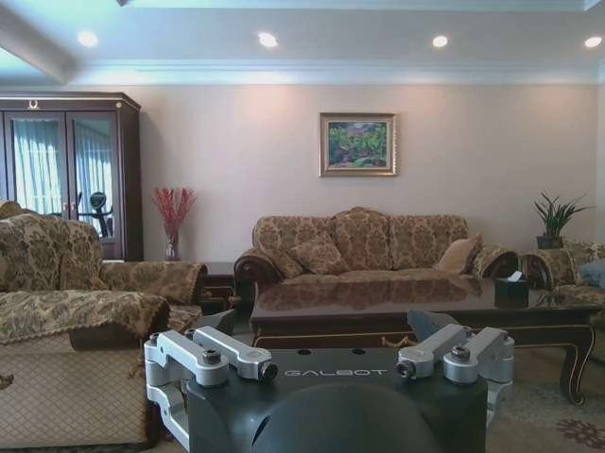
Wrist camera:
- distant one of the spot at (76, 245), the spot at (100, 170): the spot at (100, 170)
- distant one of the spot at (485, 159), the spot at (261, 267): the spot at (485, 159)
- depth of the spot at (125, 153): 11.0ft
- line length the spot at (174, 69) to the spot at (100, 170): 4.1ft
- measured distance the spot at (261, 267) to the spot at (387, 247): 4.3ft
